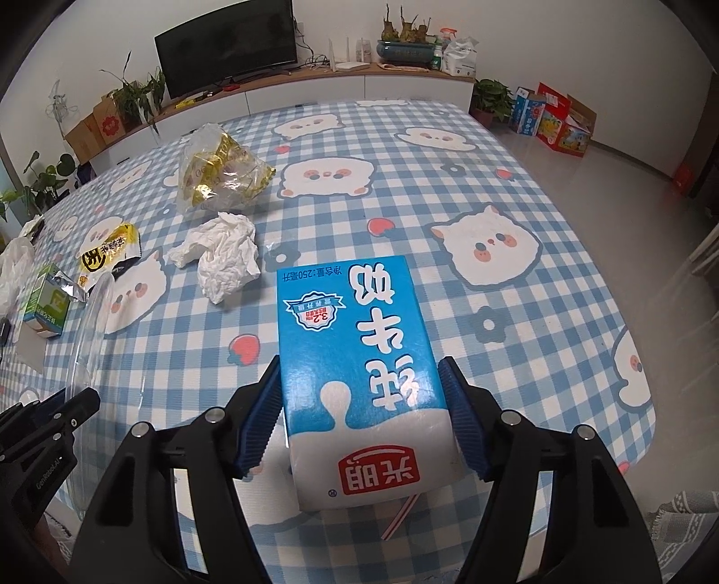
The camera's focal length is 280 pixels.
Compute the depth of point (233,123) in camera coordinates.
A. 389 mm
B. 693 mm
A. 389 mm
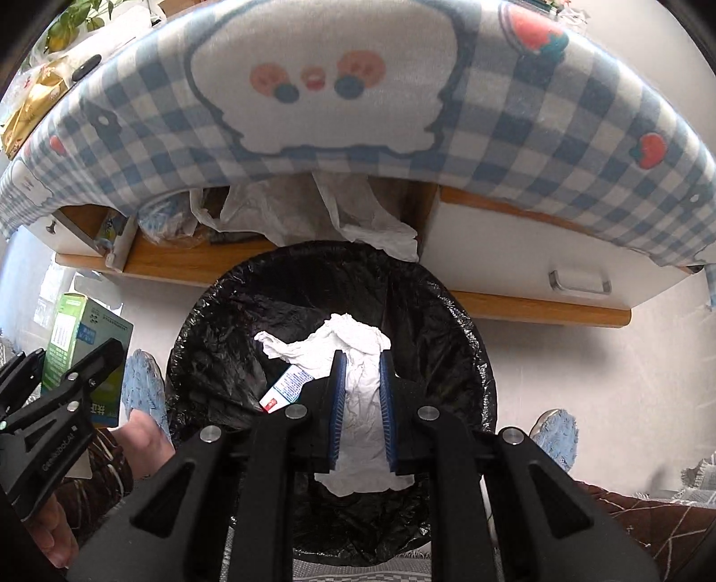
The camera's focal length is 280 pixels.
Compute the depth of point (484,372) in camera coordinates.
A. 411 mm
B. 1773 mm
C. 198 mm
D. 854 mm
C. 198 mm
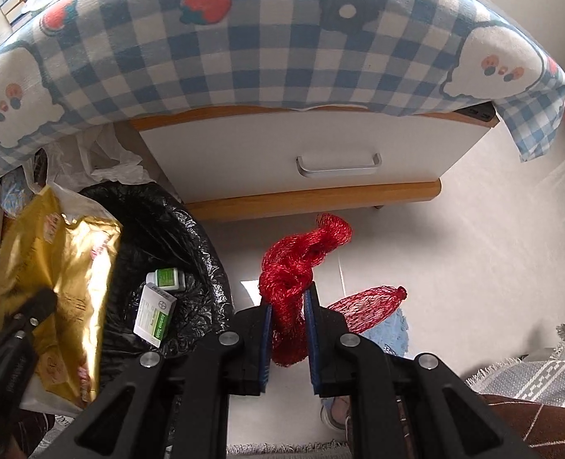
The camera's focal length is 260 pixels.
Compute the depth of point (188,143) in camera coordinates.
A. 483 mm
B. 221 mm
B. 221 mm
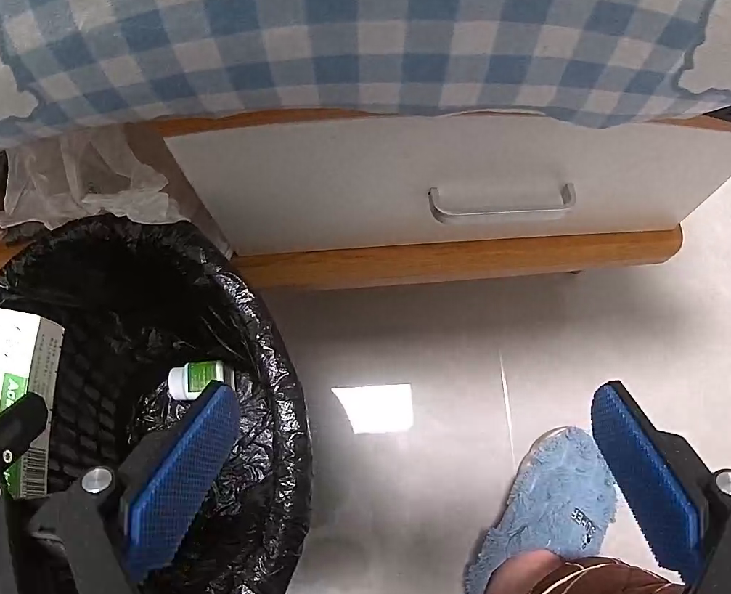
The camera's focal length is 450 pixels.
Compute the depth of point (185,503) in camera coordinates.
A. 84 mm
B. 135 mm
A. 84 mm
